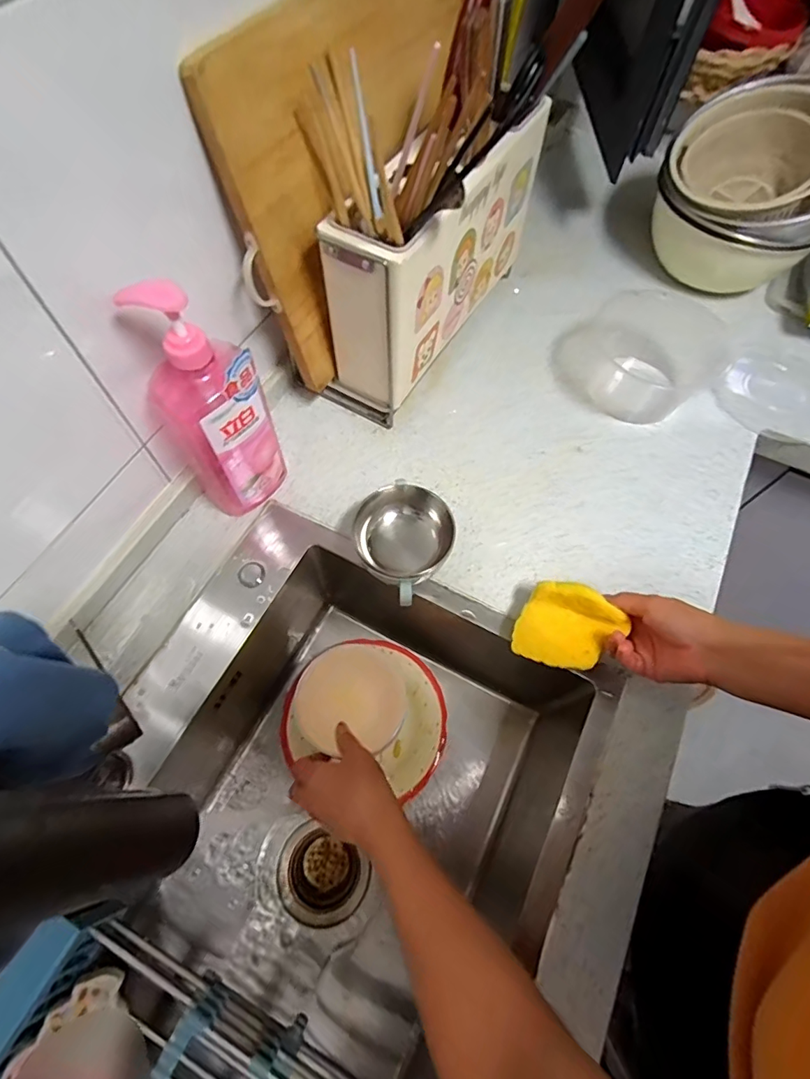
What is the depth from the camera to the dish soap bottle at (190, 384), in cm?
49.8
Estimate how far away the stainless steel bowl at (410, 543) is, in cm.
55.0
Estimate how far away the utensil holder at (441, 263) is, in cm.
62.7
